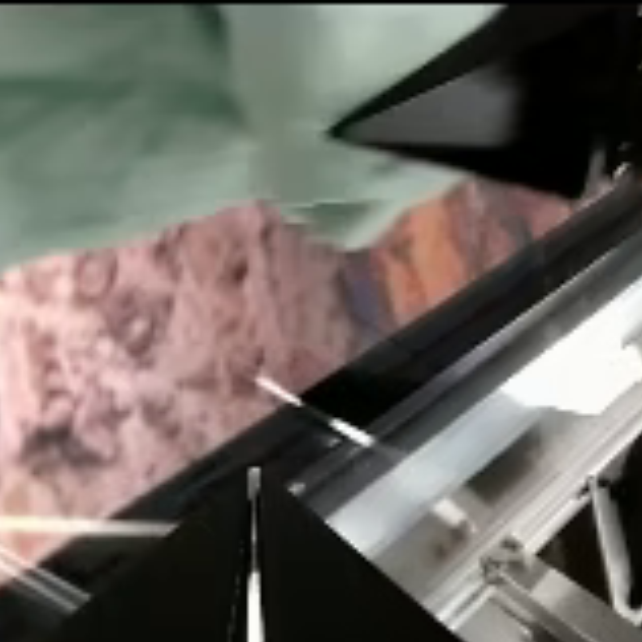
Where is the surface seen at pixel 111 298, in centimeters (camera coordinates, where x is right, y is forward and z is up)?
(-9.4, 43.4, 1.0)

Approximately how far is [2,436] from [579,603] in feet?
1.206

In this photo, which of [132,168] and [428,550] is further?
[428,550]

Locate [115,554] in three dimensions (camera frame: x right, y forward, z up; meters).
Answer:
(-0.096, 0.448, -0.109)

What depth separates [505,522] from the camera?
0.673m

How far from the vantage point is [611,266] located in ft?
2.480

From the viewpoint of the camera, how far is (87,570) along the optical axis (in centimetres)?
43.7

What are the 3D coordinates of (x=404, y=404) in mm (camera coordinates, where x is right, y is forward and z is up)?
(51, 600, -51)

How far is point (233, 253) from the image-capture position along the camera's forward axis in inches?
18.95

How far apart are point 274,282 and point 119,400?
107 mm

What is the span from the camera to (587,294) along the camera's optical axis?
2.414 feet

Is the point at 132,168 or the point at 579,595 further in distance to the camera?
the point at 579,595

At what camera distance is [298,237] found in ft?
1.676

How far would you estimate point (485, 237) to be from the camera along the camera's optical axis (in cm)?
62.4

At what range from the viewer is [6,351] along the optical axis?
40.0 cm

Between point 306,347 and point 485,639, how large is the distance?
0.273 meters

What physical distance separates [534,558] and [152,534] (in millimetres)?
294

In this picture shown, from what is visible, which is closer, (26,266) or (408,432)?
(26,266)

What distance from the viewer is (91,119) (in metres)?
0.409

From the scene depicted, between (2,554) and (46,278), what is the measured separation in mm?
120

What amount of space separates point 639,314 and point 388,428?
0.299 metres
